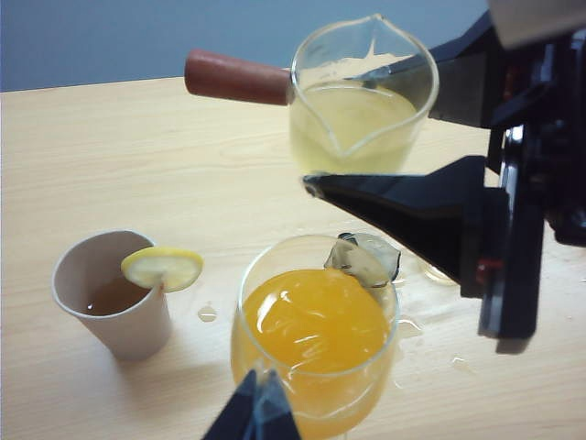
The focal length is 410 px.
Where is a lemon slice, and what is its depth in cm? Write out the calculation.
Position in the image: (163, 266)
Endpoints: (121, 269), (201, 269)
Apparent size = 201 - 121 = 80 px
Actual size ~ 5.3 cm
Distance = focal length * actual size / apparent size = 410 * 5.3 / 80 = 27.2 cm
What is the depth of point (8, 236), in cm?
42.8
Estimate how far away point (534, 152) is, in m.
0.153
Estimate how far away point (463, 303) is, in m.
0.398
